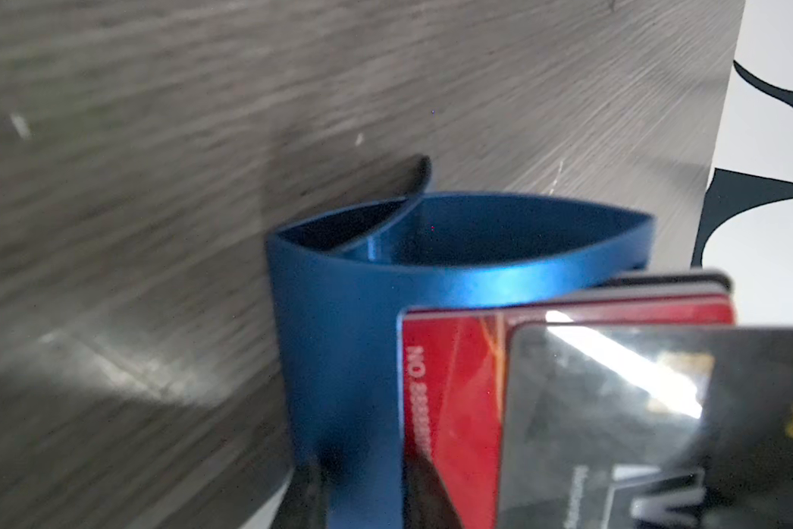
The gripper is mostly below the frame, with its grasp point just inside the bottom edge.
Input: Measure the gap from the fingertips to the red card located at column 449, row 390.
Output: 1.5 inches
